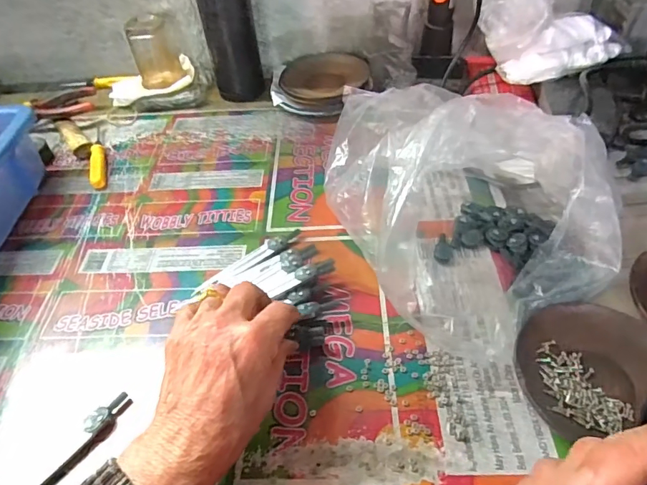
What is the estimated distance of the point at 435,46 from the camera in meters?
0.60

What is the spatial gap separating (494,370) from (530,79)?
0.38m

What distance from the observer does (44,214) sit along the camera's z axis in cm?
46.9

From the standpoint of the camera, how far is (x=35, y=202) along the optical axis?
0.48 meters

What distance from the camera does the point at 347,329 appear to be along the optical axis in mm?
358

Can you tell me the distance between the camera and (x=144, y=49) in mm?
584

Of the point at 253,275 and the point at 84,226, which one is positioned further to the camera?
the point at 84,226

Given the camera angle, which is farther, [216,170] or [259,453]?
[216,170]

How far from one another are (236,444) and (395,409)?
119mm

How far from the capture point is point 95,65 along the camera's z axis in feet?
2.10

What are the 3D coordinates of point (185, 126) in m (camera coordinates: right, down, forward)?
(-0.179, -0.150, 0.576)

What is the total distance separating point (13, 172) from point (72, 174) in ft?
0.23

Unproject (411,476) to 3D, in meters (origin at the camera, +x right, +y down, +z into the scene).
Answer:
(0.056, 0.147, 0.281)

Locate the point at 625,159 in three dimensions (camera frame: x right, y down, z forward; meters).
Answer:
(0.327, -0.090, 0.482)

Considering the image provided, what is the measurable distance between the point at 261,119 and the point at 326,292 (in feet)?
0.94

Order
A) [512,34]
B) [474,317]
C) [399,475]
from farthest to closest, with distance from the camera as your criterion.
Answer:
[512,34] → [474,317] → [399,475]

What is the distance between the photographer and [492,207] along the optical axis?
0.43 meters

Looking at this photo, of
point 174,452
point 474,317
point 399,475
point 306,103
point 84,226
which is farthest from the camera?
point 306,103

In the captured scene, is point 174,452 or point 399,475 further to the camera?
point 399,475

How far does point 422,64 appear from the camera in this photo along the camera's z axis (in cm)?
58.1

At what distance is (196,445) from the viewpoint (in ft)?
0.78

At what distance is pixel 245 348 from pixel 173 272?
18.8cm

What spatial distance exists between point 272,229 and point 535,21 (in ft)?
1.20
